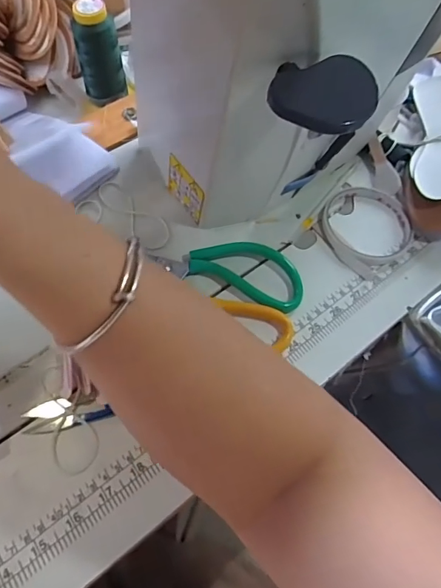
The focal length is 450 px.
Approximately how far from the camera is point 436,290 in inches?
16.33

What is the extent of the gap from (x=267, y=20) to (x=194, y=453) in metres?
0.22

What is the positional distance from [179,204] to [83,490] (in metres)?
0.24

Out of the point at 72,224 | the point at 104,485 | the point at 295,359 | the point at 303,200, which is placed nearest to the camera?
the point at 72,224

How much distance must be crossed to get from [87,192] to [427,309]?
0.32 m

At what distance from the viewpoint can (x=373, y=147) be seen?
457mm

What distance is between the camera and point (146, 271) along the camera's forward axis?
213 millimetres

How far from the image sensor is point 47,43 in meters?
0.44

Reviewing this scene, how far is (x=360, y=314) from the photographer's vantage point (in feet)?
1.31

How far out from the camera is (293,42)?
0.23m

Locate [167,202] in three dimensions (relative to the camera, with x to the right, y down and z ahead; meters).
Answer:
(-0.050, -0.087, 0.423)

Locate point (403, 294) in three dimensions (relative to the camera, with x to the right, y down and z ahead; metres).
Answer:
(0.163, -0.001, 0.412)

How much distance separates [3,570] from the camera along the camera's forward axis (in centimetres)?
31.4

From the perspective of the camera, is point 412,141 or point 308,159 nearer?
point 308,159

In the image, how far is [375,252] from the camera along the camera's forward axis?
438 mm

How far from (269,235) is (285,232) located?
0.056 ft

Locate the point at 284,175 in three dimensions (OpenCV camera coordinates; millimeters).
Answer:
(54, -102, 380)

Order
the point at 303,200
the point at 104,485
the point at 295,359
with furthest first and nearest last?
the point at 303,200, the point at 295,359, the point at 104,485

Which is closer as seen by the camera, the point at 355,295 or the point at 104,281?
the point at 104,281

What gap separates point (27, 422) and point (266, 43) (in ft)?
1.03

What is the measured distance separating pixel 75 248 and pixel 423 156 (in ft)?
1.26

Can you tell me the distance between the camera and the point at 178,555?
18.82 inches

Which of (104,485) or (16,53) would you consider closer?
(104,485)
